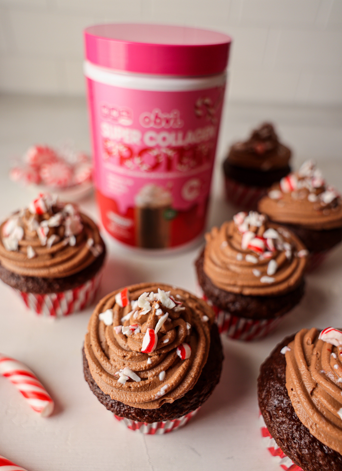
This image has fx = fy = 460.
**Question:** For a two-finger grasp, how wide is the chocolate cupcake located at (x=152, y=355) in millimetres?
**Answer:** Approx. 78 mm

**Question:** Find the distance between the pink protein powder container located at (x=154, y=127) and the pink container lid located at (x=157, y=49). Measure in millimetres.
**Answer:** Approx. 54 mm

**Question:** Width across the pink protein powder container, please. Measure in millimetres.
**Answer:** Approx. 93 mm

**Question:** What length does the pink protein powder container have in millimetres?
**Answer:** Approx. 163 mm

